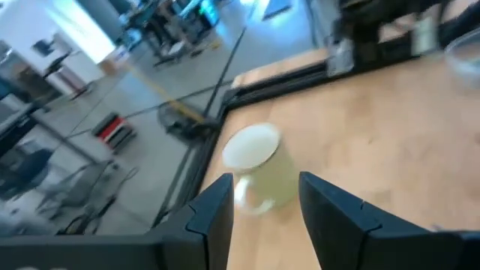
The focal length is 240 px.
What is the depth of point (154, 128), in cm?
293.8
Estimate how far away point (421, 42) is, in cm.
26.3
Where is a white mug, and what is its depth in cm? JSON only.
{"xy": [256, 157], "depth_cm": 32.5}
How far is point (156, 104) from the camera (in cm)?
343.8
